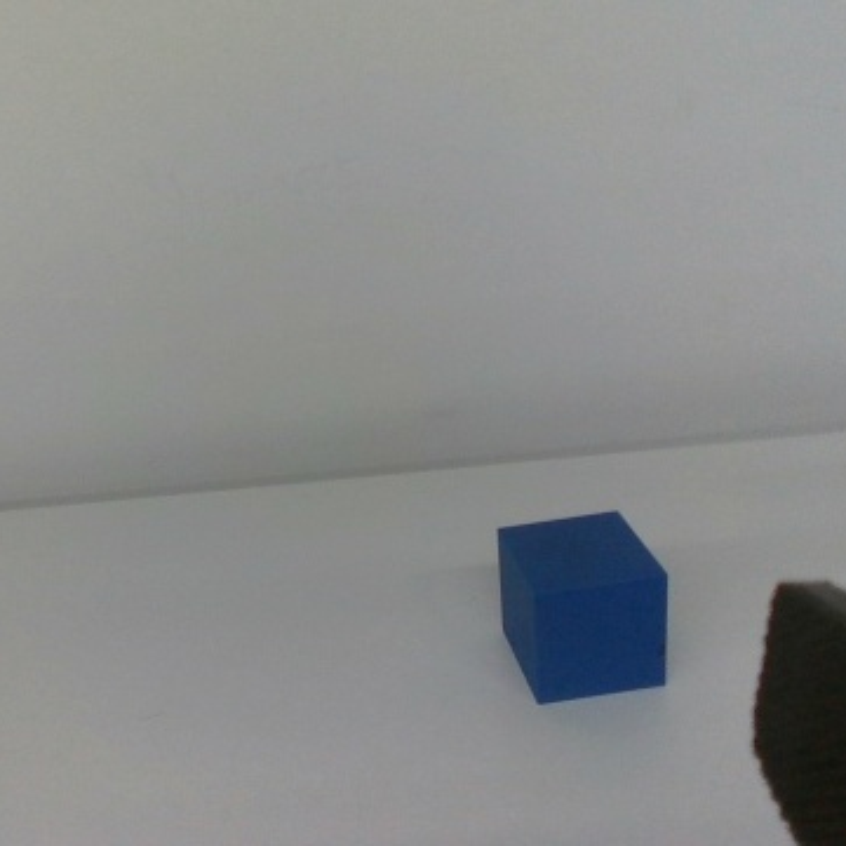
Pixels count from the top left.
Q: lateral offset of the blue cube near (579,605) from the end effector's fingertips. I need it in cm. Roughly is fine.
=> right: 10
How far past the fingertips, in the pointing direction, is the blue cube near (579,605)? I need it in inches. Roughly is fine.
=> 9
